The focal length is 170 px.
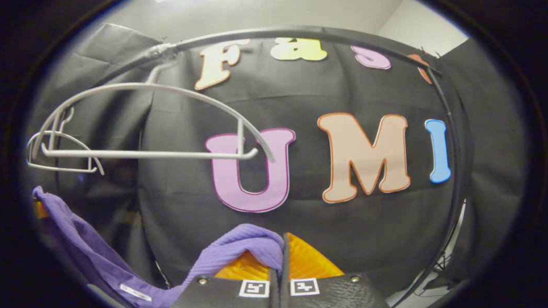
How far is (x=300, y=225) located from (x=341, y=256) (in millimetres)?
199

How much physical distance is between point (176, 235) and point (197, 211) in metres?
0.134

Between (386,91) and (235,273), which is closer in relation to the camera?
(235,273)

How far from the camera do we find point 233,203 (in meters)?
0.508

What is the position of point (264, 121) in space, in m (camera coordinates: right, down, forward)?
(-0.032, -0.121, 0.533)

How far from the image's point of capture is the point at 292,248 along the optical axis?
0.338ft

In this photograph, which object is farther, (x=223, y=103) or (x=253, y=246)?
(x=223, y=103)

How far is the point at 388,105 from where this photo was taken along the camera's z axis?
0.493 m

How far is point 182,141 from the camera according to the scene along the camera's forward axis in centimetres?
54.2

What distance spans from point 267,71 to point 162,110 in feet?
1.539

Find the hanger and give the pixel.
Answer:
[151, 125]

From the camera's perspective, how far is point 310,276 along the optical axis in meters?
0.068

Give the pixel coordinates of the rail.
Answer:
(307, 31)

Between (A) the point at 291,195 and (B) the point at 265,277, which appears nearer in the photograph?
(B) the point at 265,277

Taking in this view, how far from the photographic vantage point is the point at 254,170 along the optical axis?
0.526 meters

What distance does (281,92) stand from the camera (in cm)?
54.3

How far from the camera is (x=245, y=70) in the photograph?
0.591 meters

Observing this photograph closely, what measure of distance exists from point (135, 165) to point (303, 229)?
0.680 metres

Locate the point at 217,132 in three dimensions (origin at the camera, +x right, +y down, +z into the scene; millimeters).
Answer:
(-193, -87, 547)
